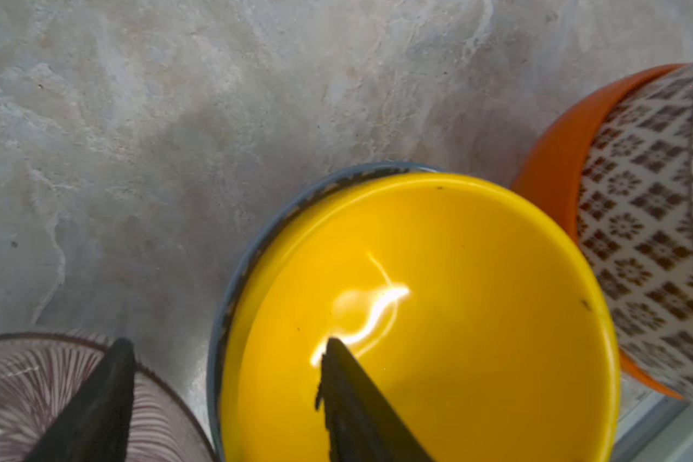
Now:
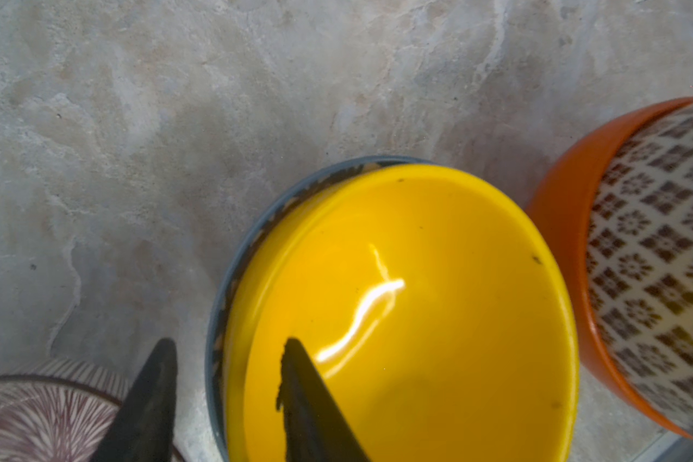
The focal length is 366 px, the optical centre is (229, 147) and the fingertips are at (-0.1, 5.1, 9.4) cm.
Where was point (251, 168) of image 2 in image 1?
[242, 141]
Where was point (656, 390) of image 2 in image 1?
[645, 348]
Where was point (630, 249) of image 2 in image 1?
[620, 209]
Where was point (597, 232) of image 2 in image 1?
[587, 196]
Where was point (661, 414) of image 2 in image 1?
[647, 373]
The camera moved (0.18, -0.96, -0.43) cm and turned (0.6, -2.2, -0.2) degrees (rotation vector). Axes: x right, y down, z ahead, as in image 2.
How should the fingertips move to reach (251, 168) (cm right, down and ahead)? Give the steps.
Match in image 1: (242, 141)
Lens distortion: small, but non-square pixels can throw off triangulation
Depth ≈ 17.0 cm
Right of the camera = (x - centre x) * depth / focal length = (251 - 229) * 17.0 / 366 = 1.0 cm
Down from the camera = (y - centre y) * depth / focal length = (168 - 147) * 17.0 / 366 = 1.0 cm
From the fingertips = (right, down, depth) - fingertips = (1.0, 1.0, 17.0) - (-0.1, 5.1, 9.4) = (1.1, -4.1, 7.6) cm
Would the fingertips close on that exact spot? no
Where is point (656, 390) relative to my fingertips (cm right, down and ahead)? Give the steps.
Match in image 1: (645, 348)
Lens distortion: small, but non-square pixels can throw off triangulation
Depth ≈ 11.0 cm
Right of the camera ≈ 12.9 cm
Down from the camera ≈ 6.8 cm
From the fingertips = (right, down, depth) - fingertips = (12.9, 6.8, 11.0) - (-0.1, 5.1, 9.4) = (13.0, 1.7, 1.6) cm
Would the fingertips close on that exact spot? no
